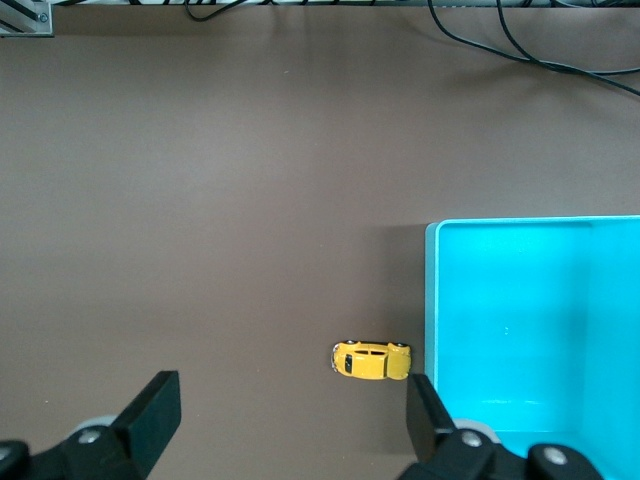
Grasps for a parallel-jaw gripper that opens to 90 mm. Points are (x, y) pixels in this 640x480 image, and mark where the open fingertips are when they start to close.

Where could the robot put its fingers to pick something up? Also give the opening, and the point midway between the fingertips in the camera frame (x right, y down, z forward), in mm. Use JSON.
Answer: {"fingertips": [[366, 330], [370, 383]], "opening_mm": 76, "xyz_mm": [64, 161, 538]}

